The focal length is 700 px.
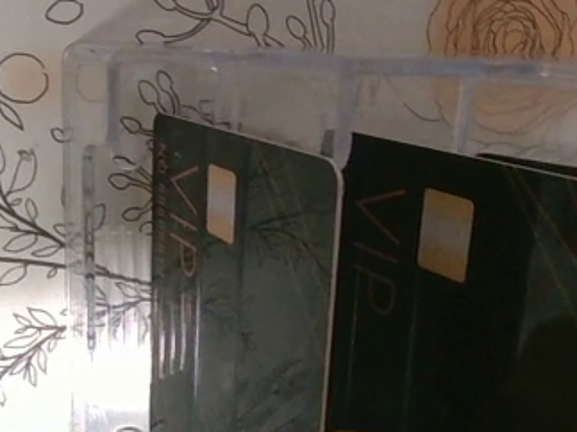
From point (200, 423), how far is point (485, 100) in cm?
8.5

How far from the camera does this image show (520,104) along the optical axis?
14.9cm

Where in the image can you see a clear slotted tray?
(100, 218)

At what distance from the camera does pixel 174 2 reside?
0.401 ft

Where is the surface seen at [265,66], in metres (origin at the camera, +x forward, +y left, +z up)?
(0.130, 0.005, 0.028)

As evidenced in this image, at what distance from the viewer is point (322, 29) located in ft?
0.43

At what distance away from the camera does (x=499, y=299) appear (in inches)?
3.42

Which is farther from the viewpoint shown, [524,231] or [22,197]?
[22,197]

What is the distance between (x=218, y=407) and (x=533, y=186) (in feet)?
0.20

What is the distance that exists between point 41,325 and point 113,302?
0.01 metres

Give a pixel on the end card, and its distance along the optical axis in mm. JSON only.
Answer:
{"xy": [238, 309], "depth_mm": 104}

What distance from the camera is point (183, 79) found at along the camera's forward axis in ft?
0.41

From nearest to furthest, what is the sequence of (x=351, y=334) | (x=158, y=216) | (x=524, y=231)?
(x=524, y=231)
(x=351, y=334)
(x=158, y=216)

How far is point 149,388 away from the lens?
139mm

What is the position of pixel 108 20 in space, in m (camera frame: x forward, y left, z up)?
(0.119, 0.032, 0.034)

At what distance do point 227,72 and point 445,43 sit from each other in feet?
0.15

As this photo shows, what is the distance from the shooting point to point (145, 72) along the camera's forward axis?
0.405 feet

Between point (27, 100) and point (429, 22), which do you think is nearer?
point (27, 100)

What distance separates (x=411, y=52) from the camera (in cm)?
13.9
